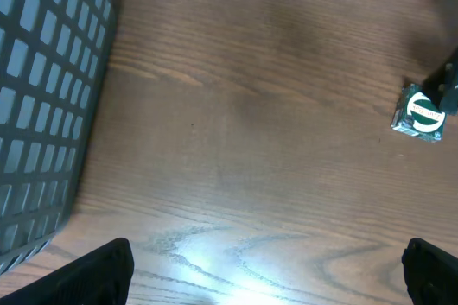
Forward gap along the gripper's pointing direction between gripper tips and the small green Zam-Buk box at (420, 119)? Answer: 11.5 inches
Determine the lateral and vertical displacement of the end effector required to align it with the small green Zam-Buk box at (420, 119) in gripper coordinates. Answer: 8.2 inches right, then 2.0 inches down
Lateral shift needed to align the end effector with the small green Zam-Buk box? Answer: 8.2 inches right
